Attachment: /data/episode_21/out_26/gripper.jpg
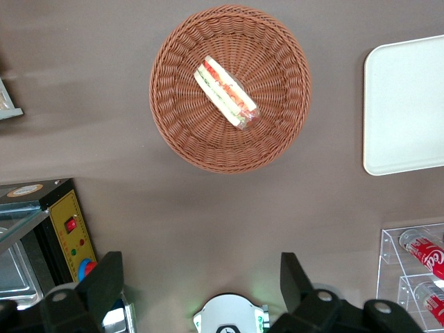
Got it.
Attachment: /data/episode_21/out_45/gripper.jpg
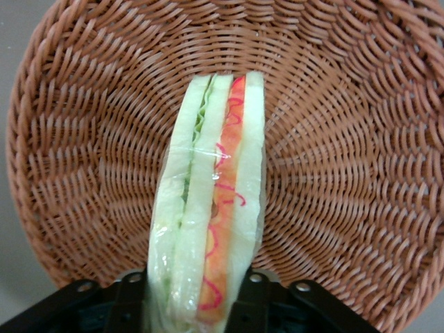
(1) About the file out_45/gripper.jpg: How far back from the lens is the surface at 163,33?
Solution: About 18.4 centimetres
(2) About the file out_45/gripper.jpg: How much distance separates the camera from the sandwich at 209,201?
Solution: About 11.6 centimetres
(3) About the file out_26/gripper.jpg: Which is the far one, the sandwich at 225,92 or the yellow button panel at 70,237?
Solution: The yellow button panel
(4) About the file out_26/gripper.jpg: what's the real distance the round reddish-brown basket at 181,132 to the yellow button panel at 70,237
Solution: About 31.8 centimetres
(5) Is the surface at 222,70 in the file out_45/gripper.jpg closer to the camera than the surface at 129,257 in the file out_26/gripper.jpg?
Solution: Yep
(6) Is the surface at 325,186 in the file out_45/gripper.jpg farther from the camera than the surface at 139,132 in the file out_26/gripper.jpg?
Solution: Nope
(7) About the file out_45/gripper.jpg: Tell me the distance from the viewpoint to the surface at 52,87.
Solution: About 17.2 centimetres
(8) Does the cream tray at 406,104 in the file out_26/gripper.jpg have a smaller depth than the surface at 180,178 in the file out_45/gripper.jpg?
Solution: Nope
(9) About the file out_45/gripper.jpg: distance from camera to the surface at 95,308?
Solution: About 10.4 centimetres
